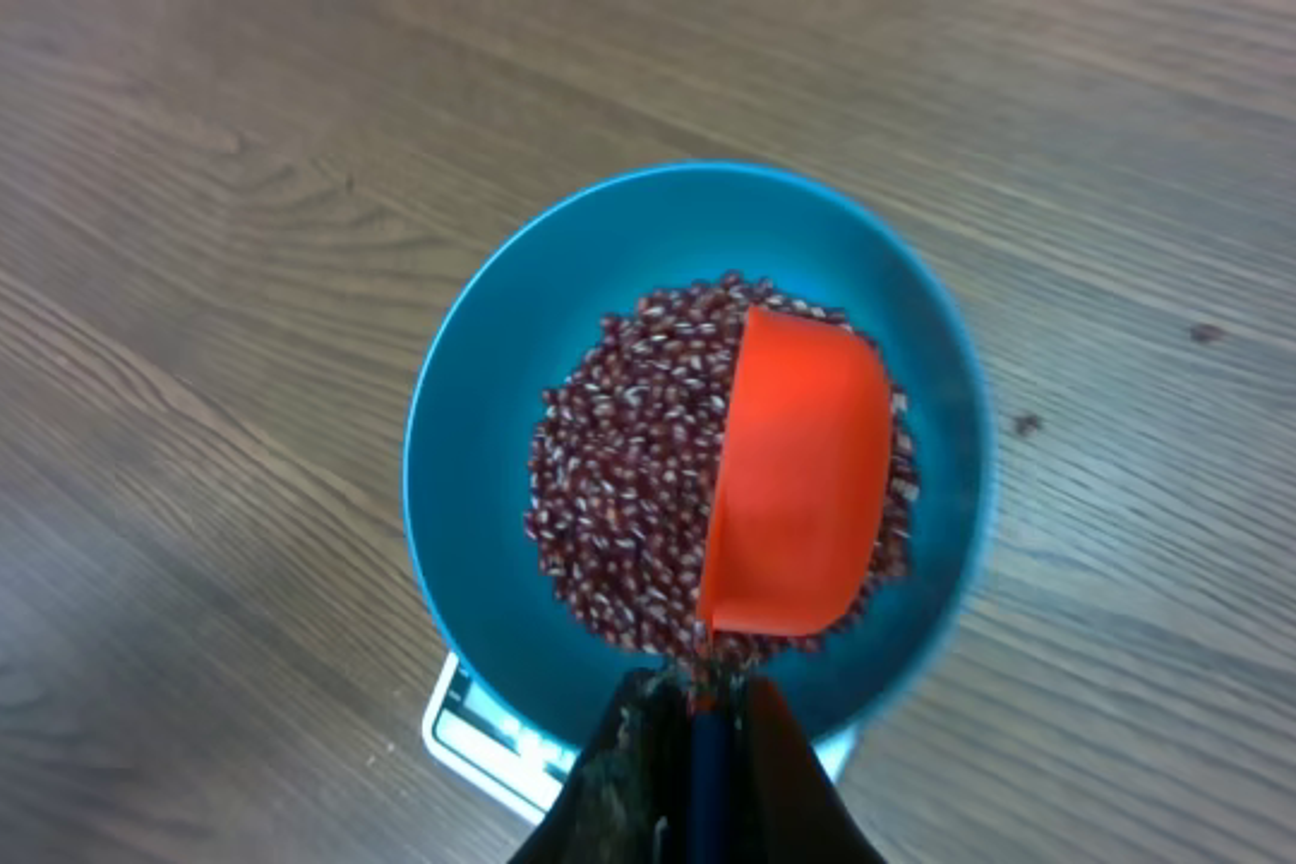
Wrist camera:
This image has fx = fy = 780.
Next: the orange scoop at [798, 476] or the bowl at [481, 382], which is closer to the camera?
orange scoop

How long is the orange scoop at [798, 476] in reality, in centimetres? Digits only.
5.4

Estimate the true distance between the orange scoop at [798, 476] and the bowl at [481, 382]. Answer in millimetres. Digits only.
161

